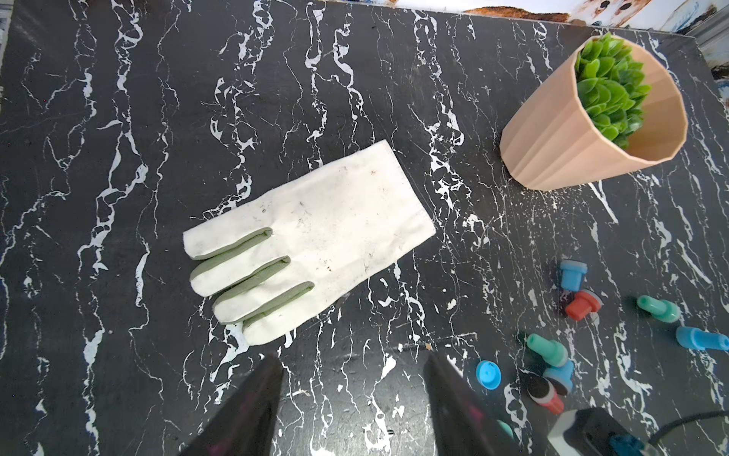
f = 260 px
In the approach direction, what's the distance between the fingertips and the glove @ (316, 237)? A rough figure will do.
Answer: about 18 cm
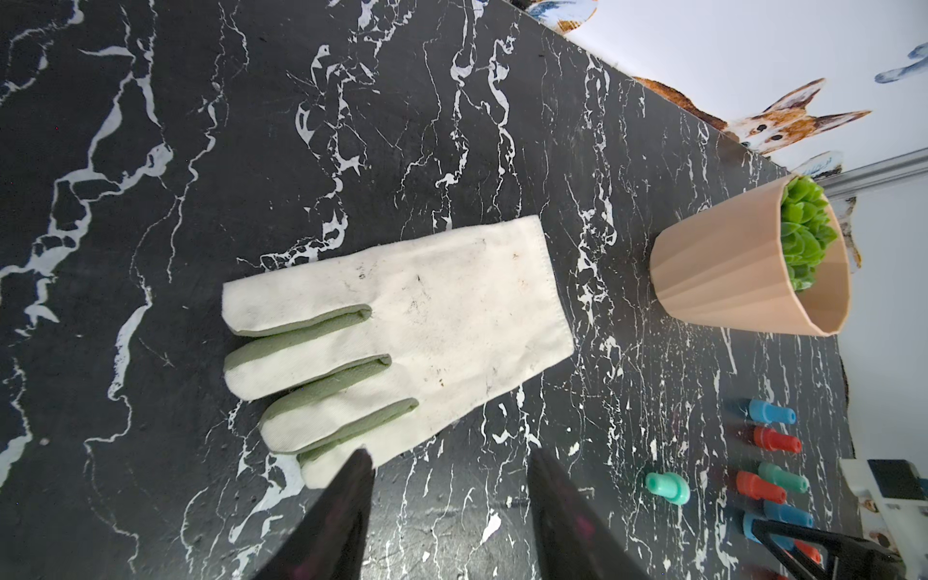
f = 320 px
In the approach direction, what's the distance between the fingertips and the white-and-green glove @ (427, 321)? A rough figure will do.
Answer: about 14 cm
